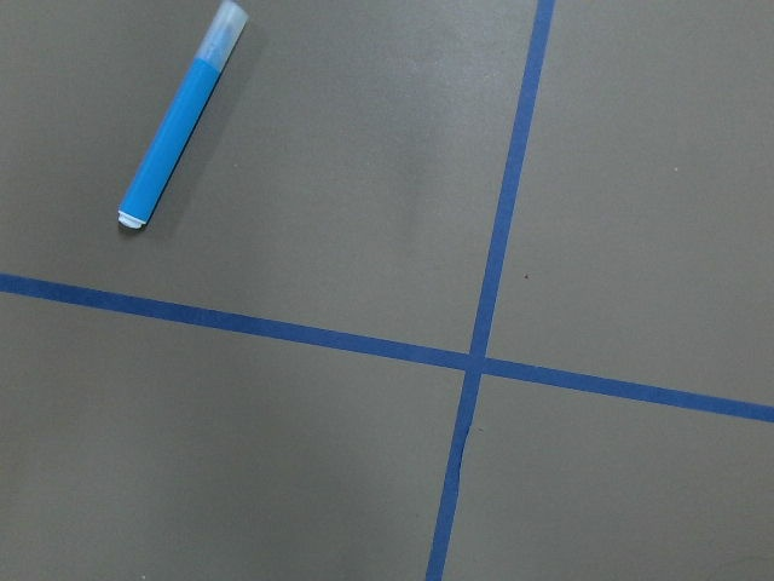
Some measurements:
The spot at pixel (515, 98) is 0 millimeters above the tabletop.
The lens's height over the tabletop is 324 millimeters.
